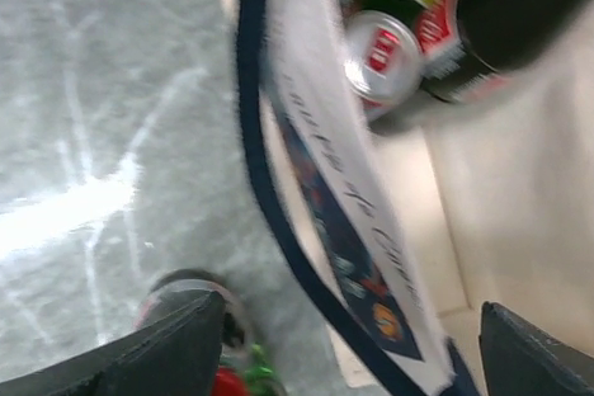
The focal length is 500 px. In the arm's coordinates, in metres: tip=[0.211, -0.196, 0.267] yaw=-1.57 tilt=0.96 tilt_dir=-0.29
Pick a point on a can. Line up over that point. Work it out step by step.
Can: pixel (382, 55)
Spot straight below the gripper: (240, 281)
Error right in the picture ≈ 0.059 m
Error up in the picture ≈ 0.134 m
Picture right, in the arm's axes = (cos(yaw), sin(yaw)) = (cos(-1.57), sin(-1.57)) = (0.001, -1.000)
Picture up, in the arm's axes = (-sin(yaw), cos(yaw)) = (1.000, 0.001)
Move = error right · picture right + error up · picture up = 0.059 · (0.001, -1.000) + 0.134 · (1.000, 0.001) = (0.134, -0.059) m
Goal = tip + move = (0.211, -0.196) + (0.134, -0.059) = (0.345, -0.255) m
Distance to move = √(0.134² + (-0.059)²) = 0.146 m
Lined up already (within 0.02 m)? 0.146 ≥ 0.02, so no
